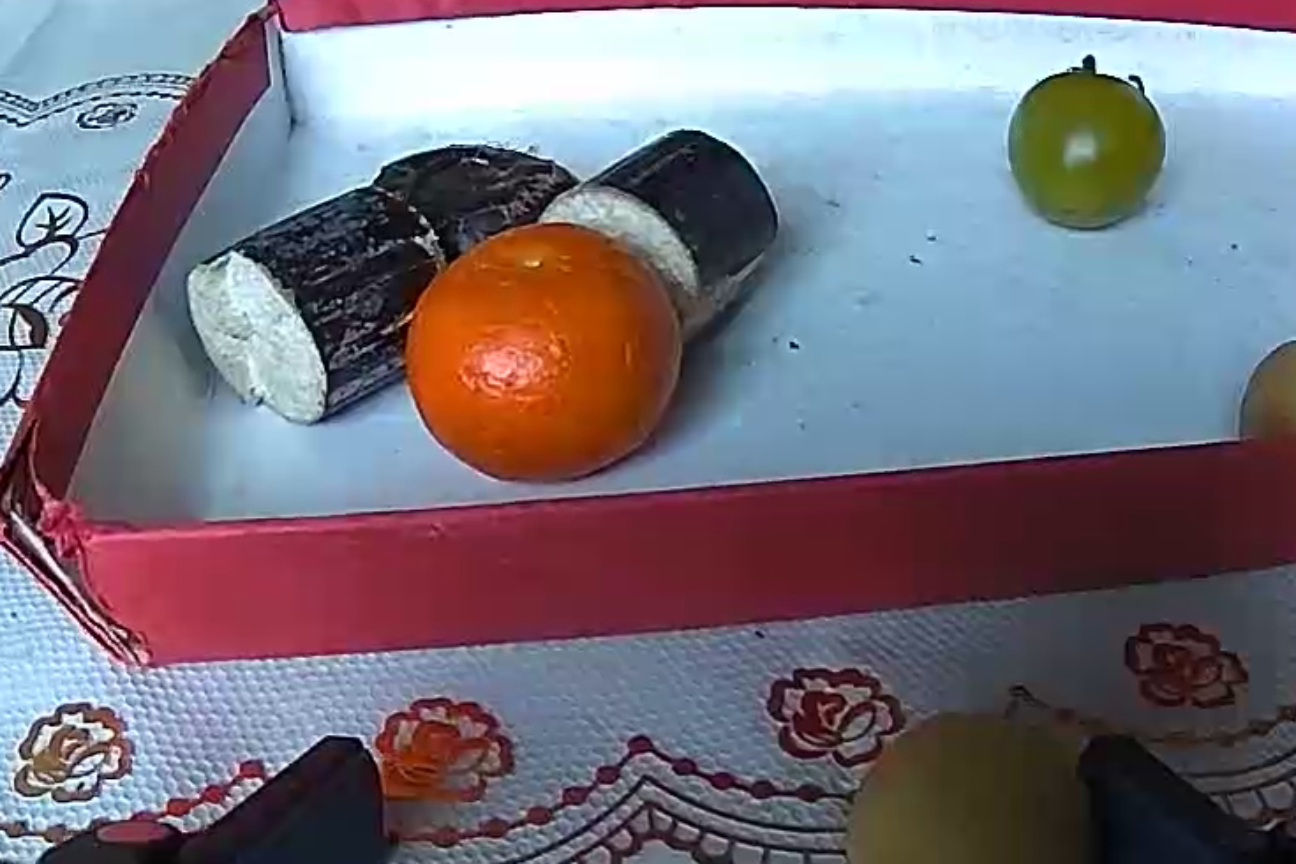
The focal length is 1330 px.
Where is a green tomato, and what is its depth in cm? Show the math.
Position in the image: (1088, 131)
Edges: (1051, 75), (1123, 219)
Span in the image = √((1123 - 1051)² + (219 - 75)²) = 161 px
Physical span ≈ 3.4 cm
Distance from the camera = focal length · physical span / span in the image = 1330 · 3.4 / 161 = 28.1 cm
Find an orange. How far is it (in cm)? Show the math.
Position in the image: (549, 339)
Edges: (421, 415), (667, 292)
Span in the image = √((667 - 421)² + (415 - 292)²) = 275 px
Physical span ≈ 4.2 cm
Distance from the camera = focal length · physical span / span in the image = 1330 · 4.2 / 275 = 20.3 cm
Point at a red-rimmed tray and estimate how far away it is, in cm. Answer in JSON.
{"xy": [990, 409], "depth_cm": 23.1}
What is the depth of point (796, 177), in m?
0.296
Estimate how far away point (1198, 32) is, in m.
0.338
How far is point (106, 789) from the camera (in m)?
0.161
